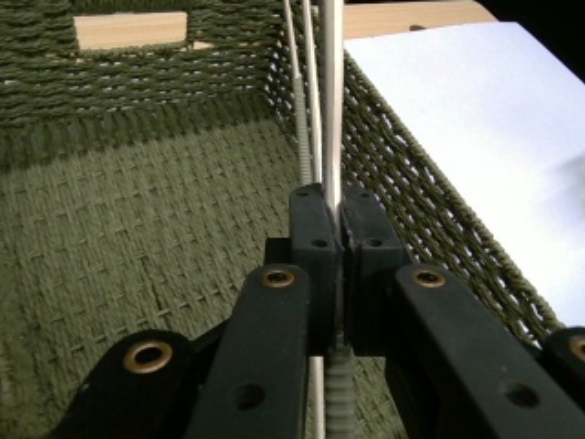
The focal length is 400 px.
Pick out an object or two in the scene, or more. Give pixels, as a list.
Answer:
- cream bars (329,83)

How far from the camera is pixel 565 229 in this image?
1.529 feet

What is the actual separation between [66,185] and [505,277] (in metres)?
0.311

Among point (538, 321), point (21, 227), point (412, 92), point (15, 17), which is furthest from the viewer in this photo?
point (412, 92)

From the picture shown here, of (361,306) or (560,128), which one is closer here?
(361,306)

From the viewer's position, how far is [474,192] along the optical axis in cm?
44.9

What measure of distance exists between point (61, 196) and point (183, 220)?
0.089 metres

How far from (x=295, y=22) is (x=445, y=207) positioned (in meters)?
0.205

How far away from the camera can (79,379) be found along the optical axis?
239 mm

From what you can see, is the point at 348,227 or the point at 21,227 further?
the point at 21,227

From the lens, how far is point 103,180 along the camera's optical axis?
12.29 inches

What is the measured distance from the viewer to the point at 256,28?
0.346 meters

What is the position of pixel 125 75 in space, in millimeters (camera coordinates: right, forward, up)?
(-135, 322, 116)

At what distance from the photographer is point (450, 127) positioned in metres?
0.501

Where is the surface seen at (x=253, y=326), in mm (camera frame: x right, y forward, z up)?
(-6, 64, -17)

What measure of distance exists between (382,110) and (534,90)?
0.495 metres

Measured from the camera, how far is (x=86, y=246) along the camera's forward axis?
0.929 ft

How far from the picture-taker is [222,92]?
38.9 centimetres
